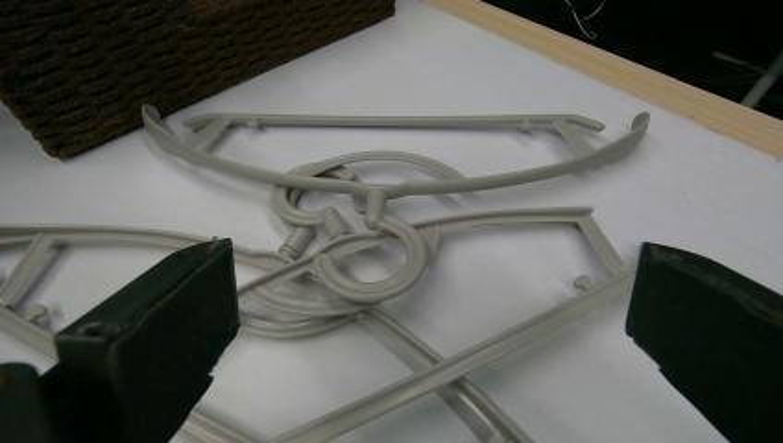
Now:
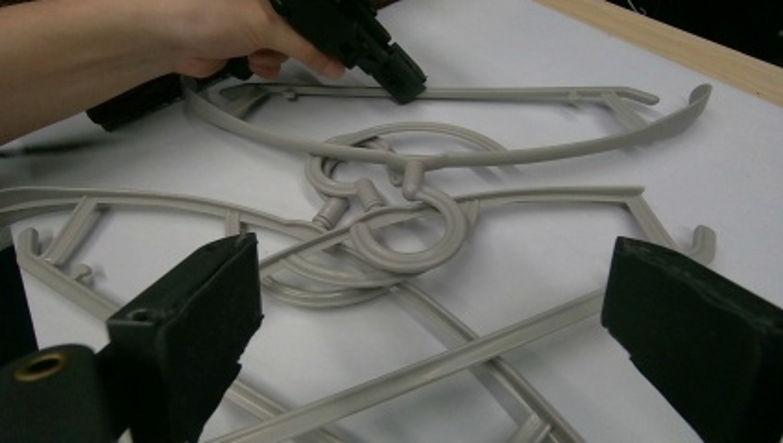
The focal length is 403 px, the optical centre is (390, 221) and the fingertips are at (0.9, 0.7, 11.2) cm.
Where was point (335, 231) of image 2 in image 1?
[301, 261]
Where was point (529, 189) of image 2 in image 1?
[487, 212]
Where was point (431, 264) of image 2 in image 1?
[393, 293]
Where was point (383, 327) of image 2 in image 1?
[350, 354]
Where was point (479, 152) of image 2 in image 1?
[439, 180]
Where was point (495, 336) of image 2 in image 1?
[461, 357]
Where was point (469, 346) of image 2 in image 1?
[437, 367]
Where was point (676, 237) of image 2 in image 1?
[623, 253]
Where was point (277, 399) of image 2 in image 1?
[246, 433]
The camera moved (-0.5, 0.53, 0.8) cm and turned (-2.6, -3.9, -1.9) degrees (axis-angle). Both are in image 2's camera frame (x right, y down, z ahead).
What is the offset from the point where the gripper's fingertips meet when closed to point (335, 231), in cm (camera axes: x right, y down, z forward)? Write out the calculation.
In image 1: (301, 261)
Lens distortion: small
Corrected for the turn = (301, 261) rotated by (2.6, 3.9, 1.9) degrees = (329, 240)
Shift in y = 240 - 231 = 9 px, too small to triangulate
Depth by eye ~ 24.3 cm
Right of the camera = (x - centre x) * depth / focal length = (335 - 390) * 24.3 / 403 = -3.3 cm
Down from the camera = (y - centre y) * depth / focal length = (231 - 221) * 24.3 / 403 = 0.6 cm
Offset = (right, down, depth) - fingertips = (-3.3, 0.6, 24.3) - (0.9, 0.7, 11.2) = (-4.2, -0.1, 13.1) cm
If I closed now, would that point be between the fingertips? no
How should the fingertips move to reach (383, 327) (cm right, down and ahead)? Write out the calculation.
In image 1: (350, 354)
Lens distortion: small
Corrected for the turn = (350, 354) rotated by (2.6, 3.9, 1.9) degrees = (374, 333)
Shift in x = 374 - 383 = -9 px, too small to triangulate
Depth by eye ~ 22.3 cm
Right of the camera = (x - centre x) * depth / focal length = (383 - 390) * 22.3 / 403 = -0.4 cm
Down from the camera = (y - centre y) * depth / focal length = (327 - 221) * 22.3 / 403 = 5.9 cm
Offset = (right, down, depth) - fingertips = (-0.4, 5.9, 22.3) - (0.9, 0.7, 11.2) = (-1.3, 5.2, 11.1) cm
If I closed now, would that point be between the fingertips? no
